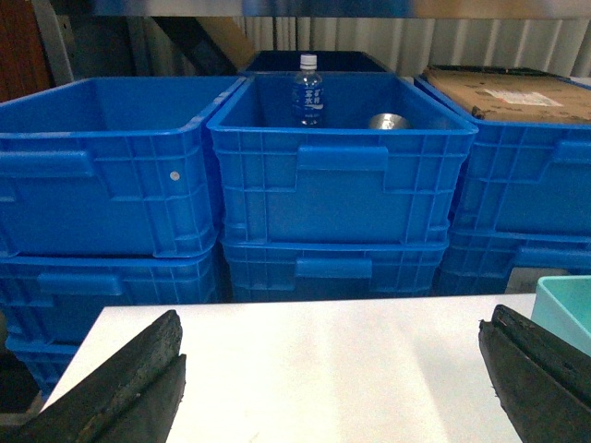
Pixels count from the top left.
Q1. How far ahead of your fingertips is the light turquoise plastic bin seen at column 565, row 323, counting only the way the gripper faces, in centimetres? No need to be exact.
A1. 16 centimetres more.

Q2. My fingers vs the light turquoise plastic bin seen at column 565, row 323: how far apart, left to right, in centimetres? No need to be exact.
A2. 22 centimetres to the right, approximately.

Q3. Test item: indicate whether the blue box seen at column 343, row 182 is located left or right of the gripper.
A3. Right.

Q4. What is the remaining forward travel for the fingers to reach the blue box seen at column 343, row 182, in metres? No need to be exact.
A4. 0.34 metres ahead.

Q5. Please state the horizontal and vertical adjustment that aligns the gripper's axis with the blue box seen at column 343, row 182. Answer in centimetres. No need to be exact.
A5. The gripper should go 4 centimetres to the right and 11 centimetres down.

